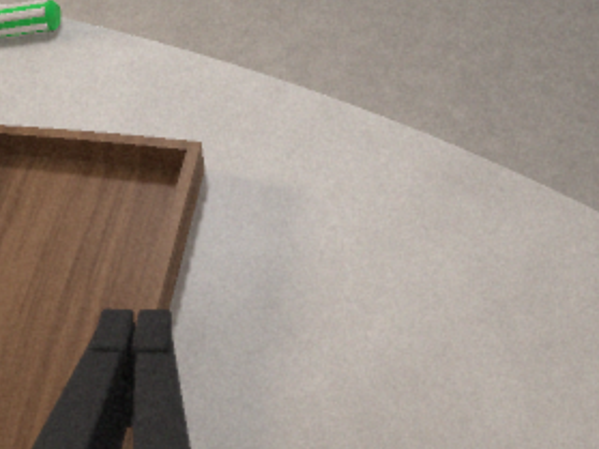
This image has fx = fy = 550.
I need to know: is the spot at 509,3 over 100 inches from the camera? No
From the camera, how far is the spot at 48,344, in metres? About 0.200 metres from the camera.
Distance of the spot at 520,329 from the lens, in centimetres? 22.2 centimetres or so.
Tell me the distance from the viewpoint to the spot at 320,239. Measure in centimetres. It's about 23.7 centimetres away.
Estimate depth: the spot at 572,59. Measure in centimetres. Approximately 157.7 centimetres.
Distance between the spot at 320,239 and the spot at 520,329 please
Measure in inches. Around 3.8 inches.
